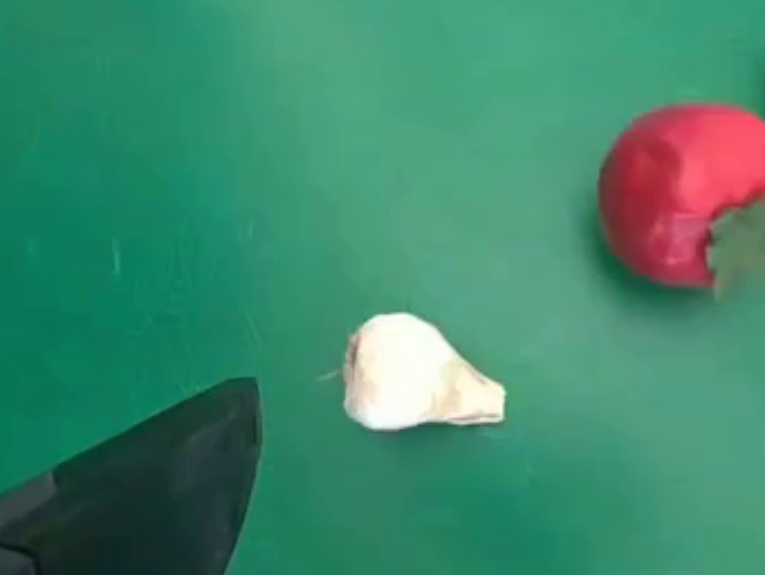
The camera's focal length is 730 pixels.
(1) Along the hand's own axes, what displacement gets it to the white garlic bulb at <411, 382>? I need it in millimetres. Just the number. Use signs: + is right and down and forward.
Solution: [-26, 66, 134]
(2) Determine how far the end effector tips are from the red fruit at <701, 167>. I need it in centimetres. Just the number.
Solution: 16
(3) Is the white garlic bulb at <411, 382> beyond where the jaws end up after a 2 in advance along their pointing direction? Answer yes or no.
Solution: yes
